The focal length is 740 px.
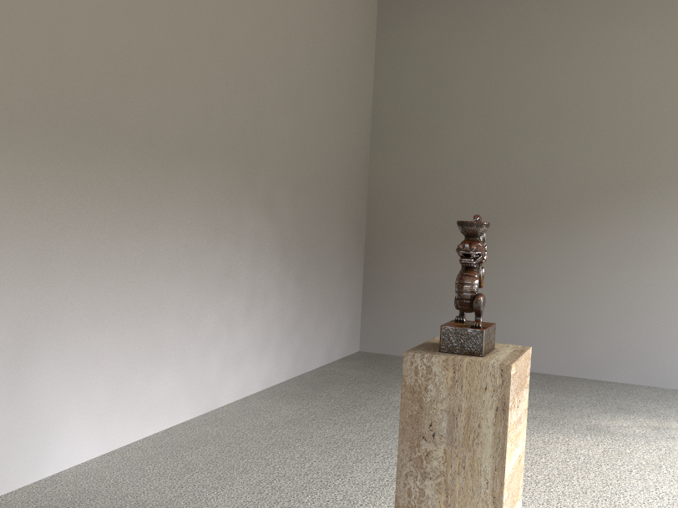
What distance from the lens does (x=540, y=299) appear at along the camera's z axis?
5.24m

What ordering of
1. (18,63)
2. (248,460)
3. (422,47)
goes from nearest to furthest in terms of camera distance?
(18,63), (248,460), (422,47)

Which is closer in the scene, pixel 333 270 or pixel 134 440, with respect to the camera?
pixel 134 440

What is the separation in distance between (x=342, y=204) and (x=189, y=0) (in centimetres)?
213

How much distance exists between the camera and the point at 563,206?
16.9 ft

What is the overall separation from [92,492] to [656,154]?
405 cm

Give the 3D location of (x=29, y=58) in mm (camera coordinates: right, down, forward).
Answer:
(-1085, -687, 2657)

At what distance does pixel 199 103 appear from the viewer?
361 centimetres

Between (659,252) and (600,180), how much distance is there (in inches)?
24.6

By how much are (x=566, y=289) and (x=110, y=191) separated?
3.33m

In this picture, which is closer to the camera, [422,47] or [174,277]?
[174,277]

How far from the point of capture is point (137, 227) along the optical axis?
3.25 metres

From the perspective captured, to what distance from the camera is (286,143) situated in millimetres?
4468

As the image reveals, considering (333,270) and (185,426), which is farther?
(333,270)

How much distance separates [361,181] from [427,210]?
55 centimetres

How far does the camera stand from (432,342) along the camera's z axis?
2143mm

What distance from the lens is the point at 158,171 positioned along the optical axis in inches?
132

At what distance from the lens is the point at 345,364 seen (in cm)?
524

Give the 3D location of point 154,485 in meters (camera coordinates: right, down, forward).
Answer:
(-0.69, 0.87, 2.82)

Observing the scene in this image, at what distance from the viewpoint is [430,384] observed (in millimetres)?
1933

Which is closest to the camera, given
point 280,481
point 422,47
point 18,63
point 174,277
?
point 18,63

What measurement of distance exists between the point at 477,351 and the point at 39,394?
173cm

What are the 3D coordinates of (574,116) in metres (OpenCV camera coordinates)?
(1.65, -0.96, 5.12)
